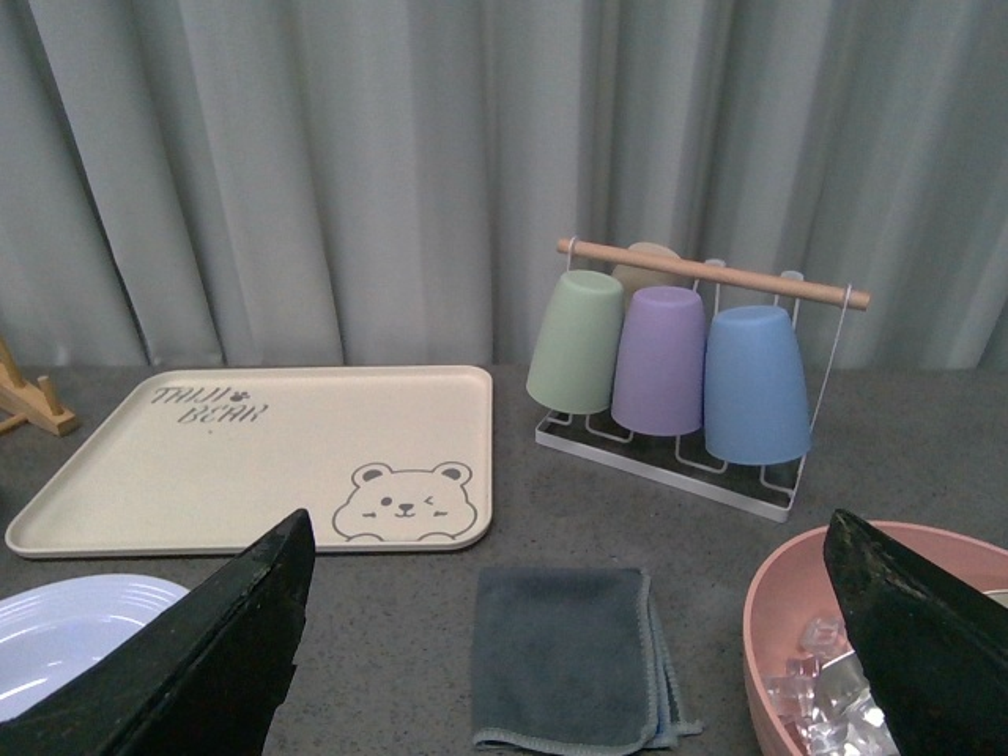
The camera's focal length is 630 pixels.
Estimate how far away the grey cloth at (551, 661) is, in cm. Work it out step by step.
Physical size ≈ 12.3 cm
Edges: (471, 661), (670, 661)
Size in pixels = 670 - 471 = 199 px
Depth = focal length * physical size / size in pixels = 630 * 12.3 / 199 = 38.9 cm
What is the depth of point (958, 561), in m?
0.348
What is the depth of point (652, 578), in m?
0.454
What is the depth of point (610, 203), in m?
0.679
